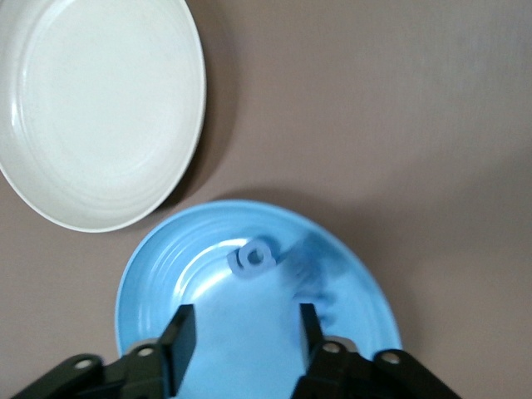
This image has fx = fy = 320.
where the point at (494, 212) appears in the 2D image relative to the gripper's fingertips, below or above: Above.
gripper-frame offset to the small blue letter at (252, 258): Right 0.1 centimeters, up 1.4 centimeters, forward 5.6 centimeters.
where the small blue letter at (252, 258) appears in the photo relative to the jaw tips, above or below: Above.
